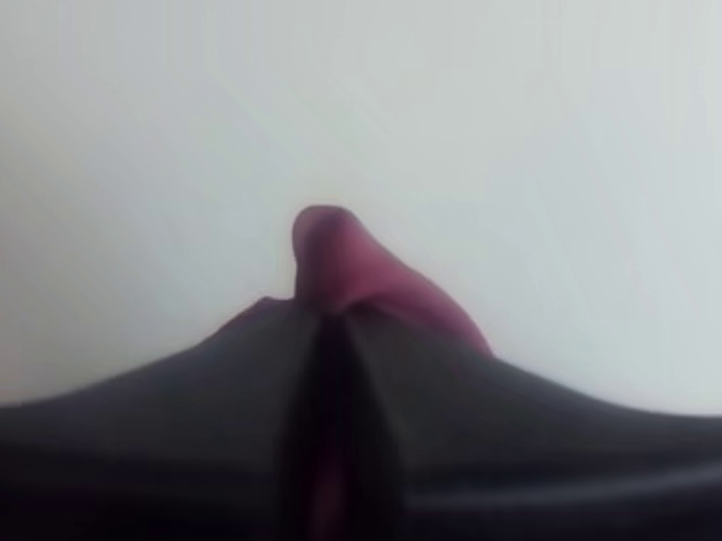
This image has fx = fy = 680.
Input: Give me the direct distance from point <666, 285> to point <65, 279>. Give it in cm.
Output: About 58.6 cm
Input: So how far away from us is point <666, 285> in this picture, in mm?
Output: About 535 mm
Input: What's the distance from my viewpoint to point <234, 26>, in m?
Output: About 0.535 m
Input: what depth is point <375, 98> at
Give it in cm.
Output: About 53.2 cm
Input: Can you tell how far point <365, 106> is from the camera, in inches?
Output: About 21.1 in
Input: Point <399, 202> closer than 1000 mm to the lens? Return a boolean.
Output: True
